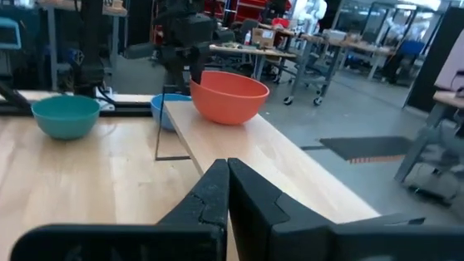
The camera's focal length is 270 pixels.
In the left-right direction, the red bowl @ (229, 105) is displaced from the claw by 39 millimetres right.
Moving straight along its axis, the tool tip reaches the level of the red bowl @ (229, 105) after 327 millimetres.
